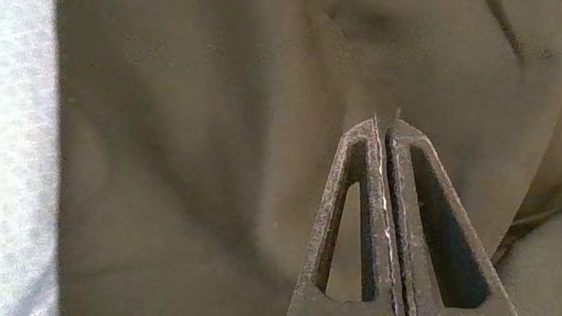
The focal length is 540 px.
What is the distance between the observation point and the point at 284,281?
21.6 cm

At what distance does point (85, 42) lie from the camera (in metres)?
0.235

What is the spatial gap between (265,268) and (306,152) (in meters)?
0.050

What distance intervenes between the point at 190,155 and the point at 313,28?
0.233 feet

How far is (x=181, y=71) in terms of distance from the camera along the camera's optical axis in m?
0.218

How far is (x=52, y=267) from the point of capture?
0.262 m

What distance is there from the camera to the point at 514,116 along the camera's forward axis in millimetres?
259

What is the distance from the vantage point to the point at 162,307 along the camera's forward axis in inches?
8.89

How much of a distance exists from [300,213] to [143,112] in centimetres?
7.7

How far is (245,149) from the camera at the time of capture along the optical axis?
21.1 centimetres

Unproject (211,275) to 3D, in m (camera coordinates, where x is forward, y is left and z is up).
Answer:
(0.227, 0.028, -0.049)

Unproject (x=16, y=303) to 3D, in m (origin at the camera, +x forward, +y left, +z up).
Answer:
(0.256, 0.118, -0.066)

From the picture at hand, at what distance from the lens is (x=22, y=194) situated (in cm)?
26.5

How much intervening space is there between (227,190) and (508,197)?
0.128 metres

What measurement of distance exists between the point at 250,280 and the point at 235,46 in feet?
0.305

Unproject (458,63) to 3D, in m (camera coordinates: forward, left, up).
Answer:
(0.280, -0.095, 0.050)

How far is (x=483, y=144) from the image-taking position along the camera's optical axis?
25.9cm

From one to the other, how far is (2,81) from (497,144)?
241 mm
